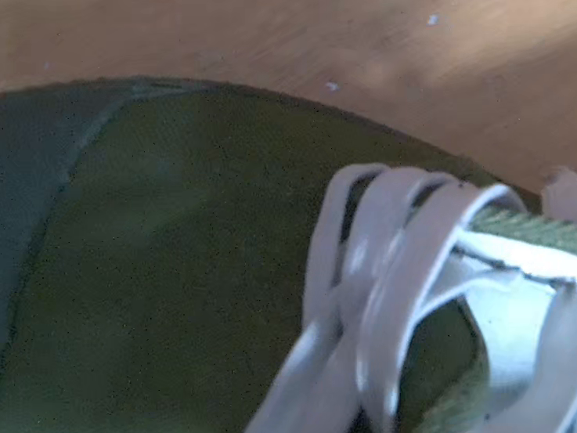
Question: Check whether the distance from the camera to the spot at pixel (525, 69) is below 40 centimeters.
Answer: yes

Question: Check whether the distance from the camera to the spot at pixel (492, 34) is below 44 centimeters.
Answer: yes

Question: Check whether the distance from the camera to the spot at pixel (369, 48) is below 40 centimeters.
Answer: yes

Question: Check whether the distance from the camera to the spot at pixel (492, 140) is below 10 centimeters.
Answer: no

